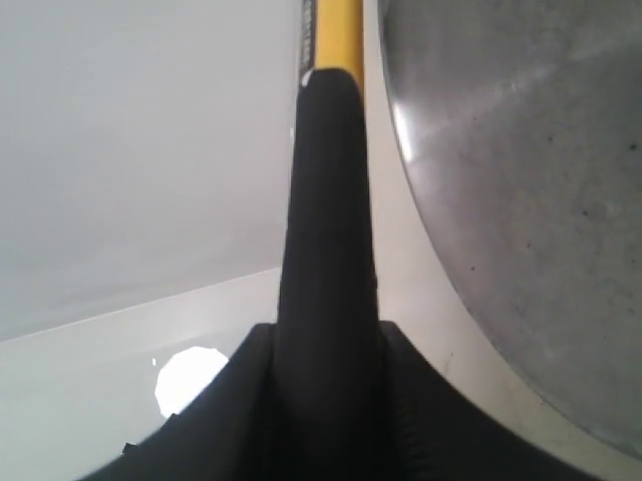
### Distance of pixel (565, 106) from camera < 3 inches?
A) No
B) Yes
A) No

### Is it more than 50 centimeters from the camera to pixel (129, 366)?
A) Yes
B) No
A) Yes

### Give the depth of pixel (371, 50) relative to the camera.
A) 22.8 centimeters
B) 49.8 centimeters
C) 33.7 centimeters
C) 33.7 centimeters

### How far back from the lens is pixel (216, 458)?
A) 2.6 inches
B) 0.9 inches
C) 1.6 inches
A) 2.6 inches

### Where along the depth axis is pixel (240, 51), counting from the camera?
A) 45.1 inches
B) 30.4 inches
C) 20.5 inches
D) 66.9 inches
C) 20.5 inches

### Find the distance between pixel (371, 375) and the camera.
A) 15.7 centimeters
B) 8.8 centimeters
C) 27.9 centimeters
B) 8.8 centimeters

